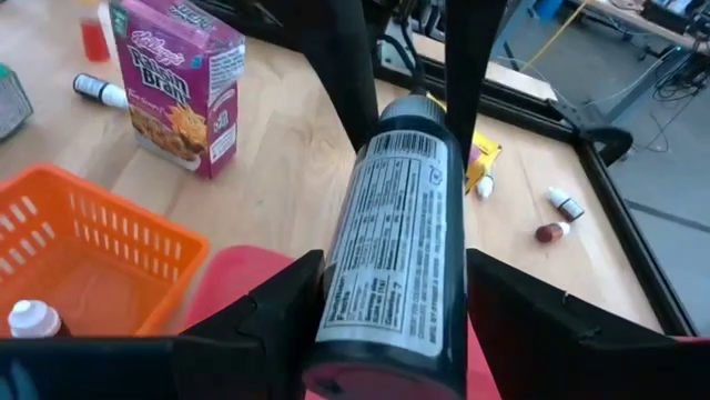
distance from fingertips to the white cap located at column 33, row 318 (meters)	0.18
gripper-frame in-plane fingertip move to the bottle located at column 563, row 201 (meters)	right 0.24 / down 0.10
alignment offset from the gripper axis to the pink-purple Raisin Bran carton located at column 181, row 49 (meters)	left 0.12 / up 0.07
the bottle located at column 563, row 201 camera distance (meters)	0.43
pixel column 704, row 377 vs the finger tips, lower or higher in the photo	lower
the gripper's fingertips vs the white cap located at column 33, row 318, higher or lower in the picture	higher
